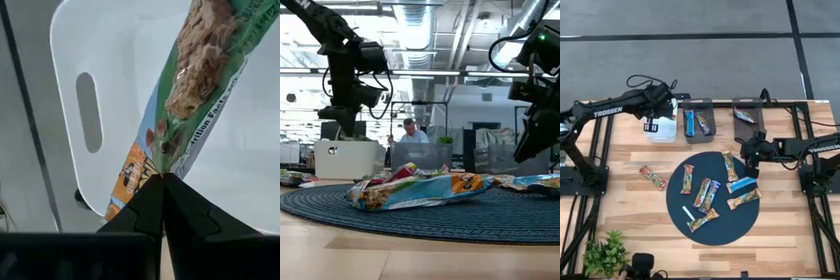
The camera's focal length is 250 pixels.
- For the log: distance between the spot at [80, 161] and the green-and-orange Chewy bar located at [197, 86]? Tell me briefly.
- Roughly 11.0 cm in a straight line.
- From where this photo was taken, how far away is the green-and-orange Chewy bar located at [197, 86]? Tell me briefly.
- The depth is 9.5 cm.
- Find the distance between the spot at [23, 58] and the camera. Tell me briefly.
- It's 153.8 cm away.
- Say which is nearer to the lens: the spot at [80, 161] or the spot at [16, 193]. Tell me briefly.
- The spot at [80, 161] is nearer the lens.
